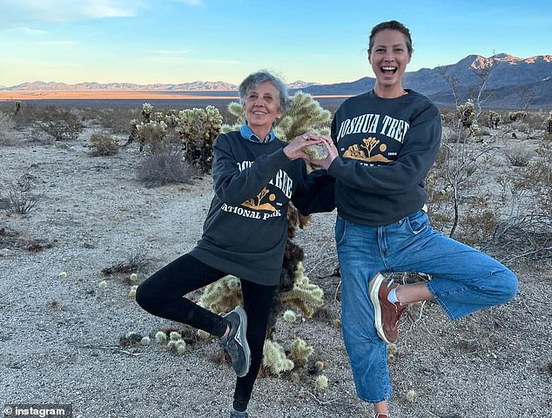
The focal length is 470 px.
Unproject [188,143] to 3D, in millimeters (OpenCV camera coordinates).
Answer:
(-2236, -1680, 12039)

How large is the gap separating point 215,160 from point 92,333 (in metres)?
2.15

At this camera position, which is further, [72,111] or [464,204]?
[72,111]

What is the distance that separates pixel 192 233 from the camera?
22.6 feet

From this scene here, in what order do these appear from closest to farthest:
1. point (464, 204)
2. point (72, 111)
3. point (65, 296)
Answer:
point (65, 296), point (464, 204), point (72, 111)

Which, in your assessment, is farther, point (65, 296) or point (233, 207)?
point (65, 296)

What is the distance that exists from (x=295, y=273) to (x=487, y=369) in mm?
1597

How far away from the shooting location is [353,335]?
8.43 feet

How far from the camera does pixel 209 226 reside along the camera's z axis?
8.45 feet

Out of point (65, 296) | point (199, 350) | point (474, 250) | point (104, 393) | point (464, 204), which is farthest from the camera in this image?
point (464, 204)

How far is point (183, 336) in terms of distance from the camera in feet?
12.6

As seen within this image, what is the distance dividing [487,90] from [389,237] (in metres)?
3.15

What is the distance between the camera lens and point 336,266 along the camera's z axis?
5.30m

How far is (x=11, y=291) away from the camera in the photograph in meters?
4.59

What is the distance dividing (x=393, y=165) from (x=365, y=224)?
37 centimetres

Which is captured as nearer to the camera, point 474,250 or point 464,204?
point 474,250

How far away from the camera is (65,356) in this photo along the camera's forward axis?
11.4 ft

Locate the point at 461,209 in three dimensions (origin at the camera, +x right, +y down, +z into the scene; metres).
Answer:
(3.07, 0.01, 7.79)

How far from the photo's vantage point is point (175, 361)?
3.46 m

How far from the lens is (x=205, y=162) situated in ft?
38.5

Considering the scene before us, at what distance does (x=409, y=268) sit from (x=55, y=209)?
670 centimetres

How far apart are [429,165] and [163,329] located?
2635 mm

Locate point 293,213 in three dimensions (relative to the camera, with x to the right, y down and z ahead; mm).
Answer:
(121, 32, 3188)
